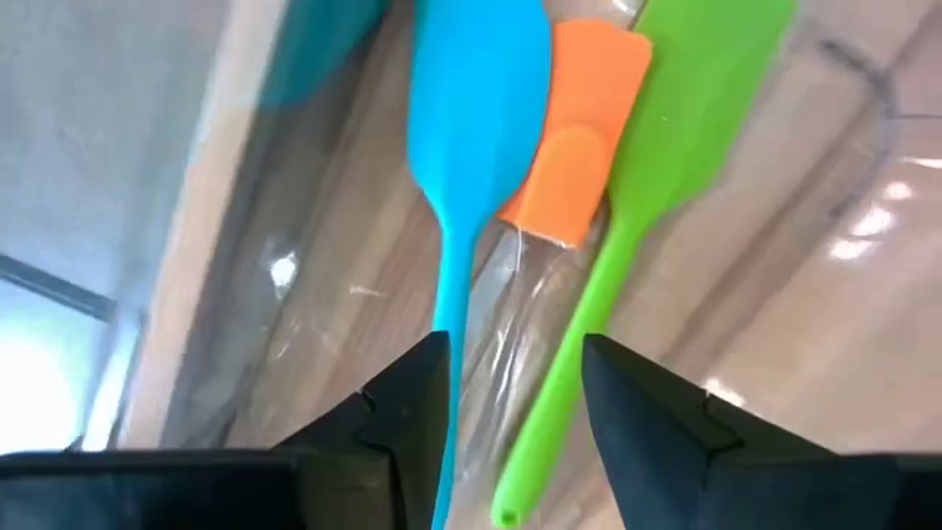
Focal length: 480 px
Query: After rotating the photo 90 degrees counterclockwise, is the blue spoon located at x=474, y=103 higher or lower than the green spatula located at x=648, y=193?
Result: lower
Query: To centre the green spatula located at x=648, y=193 in a zoomed-in view, which direction should the view window pan, right or left?
Result: right
